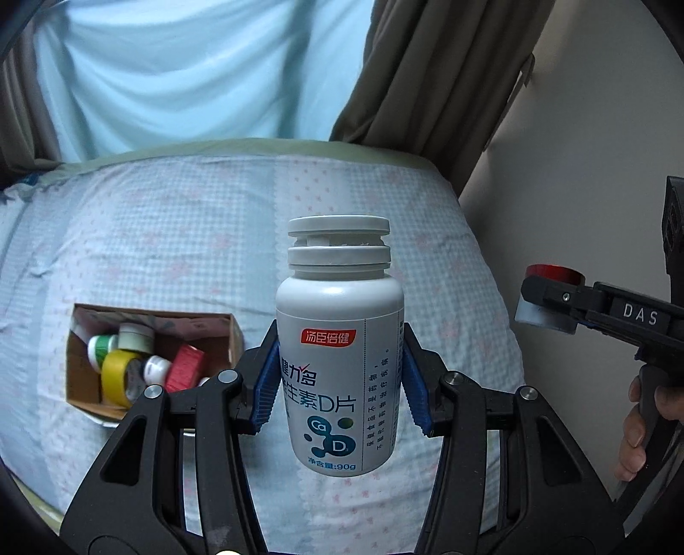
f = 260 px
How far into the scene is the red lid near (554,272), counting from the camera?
From the viewpoint of this photo, the red lid near (554,272) is 14.3 cm away.
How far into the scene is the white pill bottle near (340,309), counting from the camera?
From the viewpoint of this photo, the white pill bottle near (340,309) is 7.1 cm away.
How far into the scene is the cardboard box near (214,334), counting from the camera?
From the viewpoint of this photo, the cardboard box near (214,334) is 36.7 cm away.
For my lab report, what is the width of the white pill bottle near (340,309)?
The width of the white pill bottle near (340,309) is 4.0 cm.
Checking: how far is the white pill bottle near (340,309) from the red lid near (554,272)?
From the white pill bottle near (340,309) to the red lid near (554,272) it is 16.7 cm.
